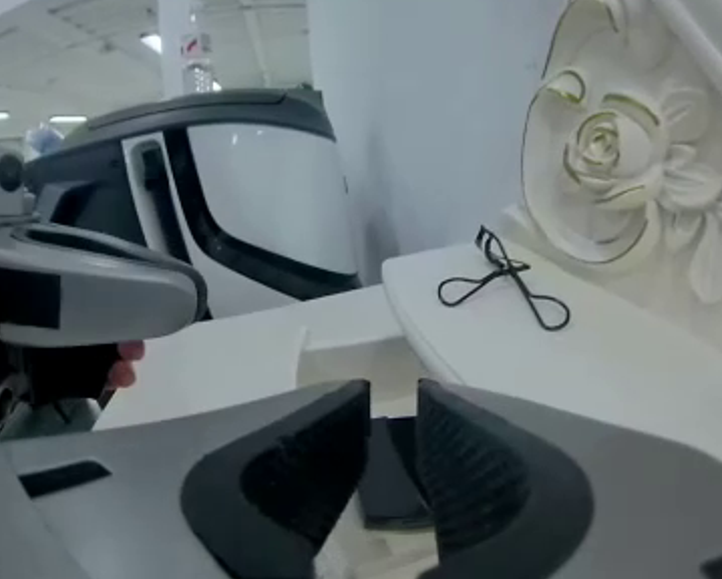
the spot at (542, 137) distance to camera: 19 cm.
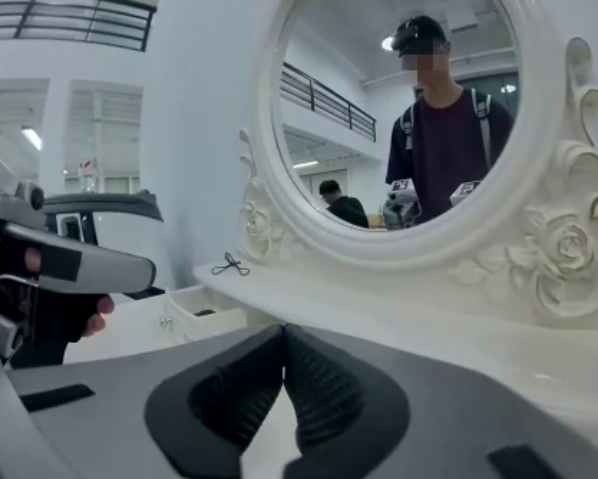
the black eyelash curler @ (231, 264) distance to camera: 48 cm.
